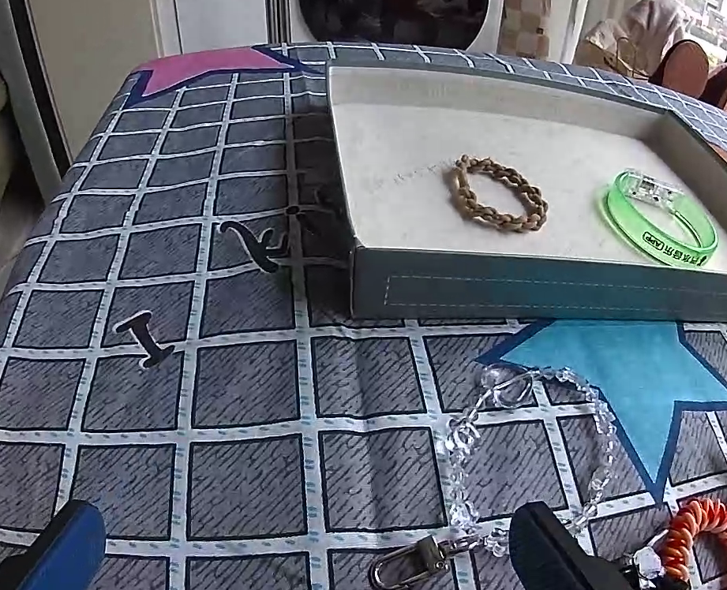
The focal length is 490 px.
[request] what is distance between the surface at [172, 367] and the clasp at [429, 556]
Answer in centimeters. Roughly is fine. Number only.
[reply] 11
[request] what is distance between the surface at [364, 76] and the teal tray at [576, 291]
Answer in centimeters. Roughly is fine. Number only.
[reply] 22
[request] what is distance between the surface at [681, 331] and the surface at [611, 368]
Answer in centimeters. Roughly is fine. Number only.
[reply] 6
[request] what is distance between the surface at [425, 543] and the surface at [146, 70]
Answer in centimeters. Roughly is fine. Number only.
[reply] 45
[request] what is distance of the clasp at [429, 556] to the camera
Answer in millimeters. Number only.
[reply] 126
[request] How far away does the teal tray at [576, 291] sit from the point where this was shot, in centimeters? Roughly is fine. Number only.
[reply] 18
